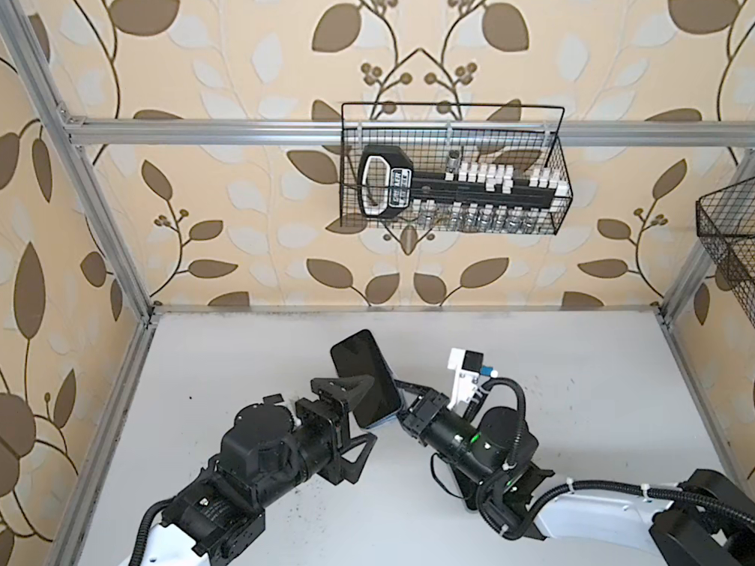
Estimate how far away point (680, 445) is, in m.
1.01
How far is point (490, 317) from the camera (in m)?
1.22
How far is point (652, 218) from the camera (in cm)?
108.0
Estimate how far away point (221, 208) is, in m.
1.07
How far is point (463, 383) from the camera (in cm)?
75.9
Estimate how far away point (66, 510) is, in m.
0.99
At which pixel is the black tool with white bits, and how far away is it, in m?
(470, 193), 0.839 m
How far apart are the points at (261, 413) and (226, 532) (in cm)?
12.1
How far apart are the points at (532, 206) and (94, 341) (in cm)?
84.4
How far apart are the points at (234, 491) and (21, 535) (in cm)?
50.8
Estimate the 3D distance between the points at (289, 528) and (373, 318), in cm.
50.0
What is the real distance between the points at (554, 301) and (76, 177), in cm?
99.4
